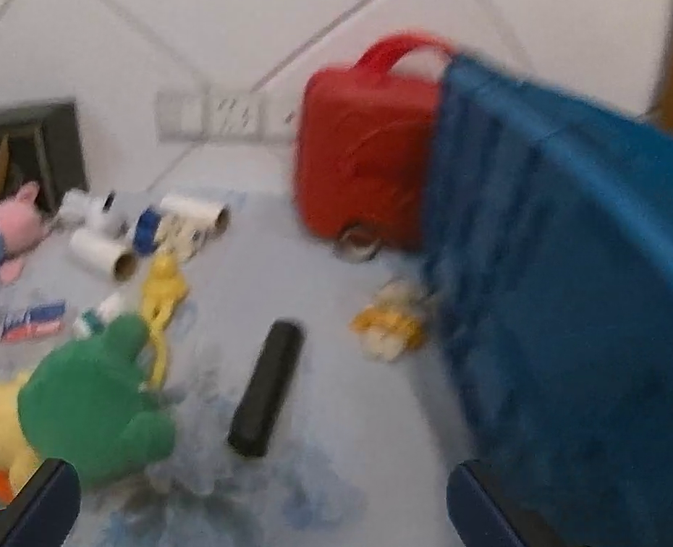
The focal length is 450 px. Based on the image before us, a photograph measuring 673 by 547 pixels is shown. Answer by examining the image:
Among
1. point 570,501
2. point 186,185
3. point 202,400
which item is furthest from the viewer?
point 186,185

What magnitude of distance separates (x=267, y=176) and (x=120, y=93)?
271mm

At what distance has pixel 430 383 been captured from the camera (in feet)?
1.428

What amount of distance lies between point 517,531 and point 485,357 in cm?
23.2

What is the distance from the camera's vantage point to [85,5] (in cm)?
49.8

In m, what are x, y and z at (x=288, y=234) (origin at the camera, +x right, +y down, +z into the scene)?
(-0.066, -0.054, 0.619)

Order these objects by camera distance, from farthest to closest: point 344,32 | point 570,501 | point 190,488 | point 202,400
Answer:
point 344,32
point 202,400
point 190,488
point 570,501

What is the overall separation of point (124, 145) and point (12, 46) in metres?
0.270

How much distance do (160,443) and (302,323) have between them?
0.238 m

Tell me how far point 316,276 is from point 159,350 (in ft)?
0.712

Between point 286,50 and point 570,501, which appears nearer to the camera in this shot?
point 570,501

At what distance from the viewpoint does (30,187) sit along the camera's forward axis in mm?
508

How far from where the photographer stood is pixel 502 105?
275mm

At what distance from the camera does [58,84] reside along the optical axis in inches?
22.12

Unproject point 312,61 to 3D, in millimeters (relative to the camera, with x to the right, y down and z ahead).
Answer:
(-25, -309, 599)

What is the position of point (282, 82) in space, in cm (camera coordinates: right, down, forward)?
(-7.0, -28.4, 61.4)

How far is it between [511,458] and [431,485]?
0.400ft

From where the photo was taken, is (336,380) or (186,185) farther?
(186,185)

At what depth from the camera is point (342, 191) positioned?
55.3 cm

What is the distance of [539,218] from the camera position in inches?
9.21

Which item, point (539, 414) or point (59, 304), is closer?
point (539, 414)

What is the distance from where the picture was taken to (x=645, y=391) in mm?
142

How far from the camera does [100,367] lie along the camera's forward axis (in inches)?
11.14
